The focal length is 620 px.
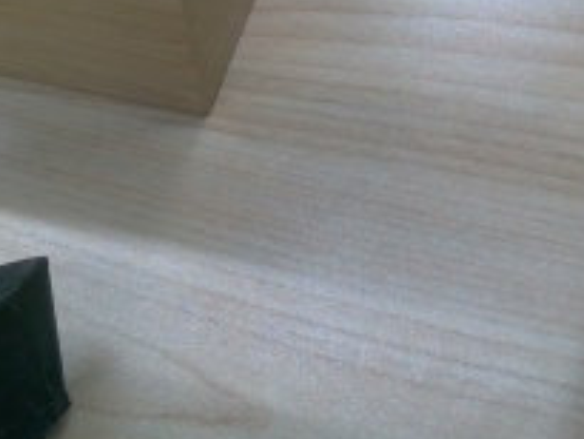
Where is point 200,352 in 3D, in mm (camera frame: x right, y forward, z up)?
(-15, 99, -21)

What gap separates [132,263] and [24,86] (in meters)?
0.047

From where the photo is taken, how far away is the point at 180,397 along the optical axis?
0.095 meters

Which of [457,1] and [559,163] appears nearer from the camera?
[559,163]

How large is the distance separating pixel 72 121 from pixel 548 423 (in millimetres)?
100

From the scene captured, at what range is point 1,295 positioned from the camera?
0.231 feet

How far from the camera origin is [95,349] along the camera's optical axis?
99 millimetres

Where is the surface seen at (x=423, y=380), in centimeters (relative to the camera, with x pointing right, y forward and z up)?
(2.0, 9.6, -2.5)

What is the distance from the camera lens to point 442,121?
0.392ft

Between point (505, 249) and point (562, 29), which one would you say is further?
point (562, 29)

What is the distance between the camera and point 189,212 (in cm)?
11.1

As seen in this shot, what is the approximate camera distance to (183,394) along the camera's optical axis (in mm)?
95

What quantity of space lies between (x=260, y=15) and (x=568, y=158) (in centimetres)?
6.9

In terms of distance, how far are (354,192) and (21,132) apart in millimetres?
65

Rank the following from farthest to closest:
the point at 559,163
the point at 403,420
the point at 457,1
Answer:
the point at 457,1, the point at 559,163, the point at 403,420

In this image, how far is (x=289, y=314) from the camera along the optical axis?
101 mm

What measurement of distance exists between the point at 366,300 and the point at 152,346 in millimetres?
35

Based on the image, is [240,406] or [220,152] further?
[220,152]

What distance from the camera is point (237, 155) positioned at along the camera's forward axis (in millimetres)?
117

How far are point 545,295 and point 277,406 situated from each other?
4.8 cm

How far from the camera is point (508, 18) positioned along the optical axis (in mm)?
132

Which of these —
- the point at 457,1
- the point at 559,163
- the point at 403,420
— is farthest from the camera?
the point at 457,1

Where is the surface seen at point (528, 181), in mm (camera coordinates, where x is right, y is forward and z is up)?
(43, 113, 7)
